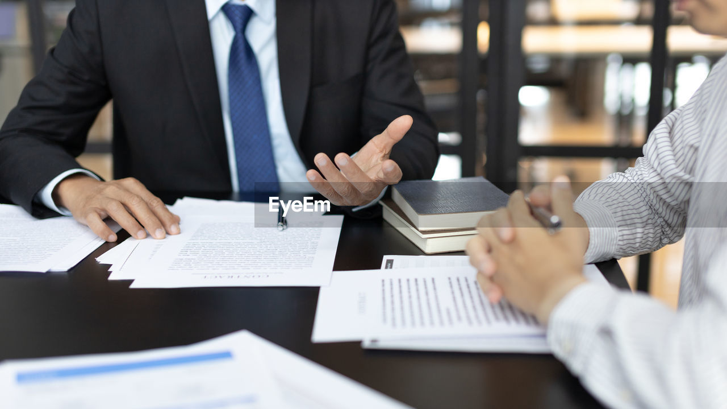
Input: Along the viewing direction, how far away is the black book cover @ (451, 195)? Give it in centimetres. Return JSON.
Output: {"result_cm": 98.4}
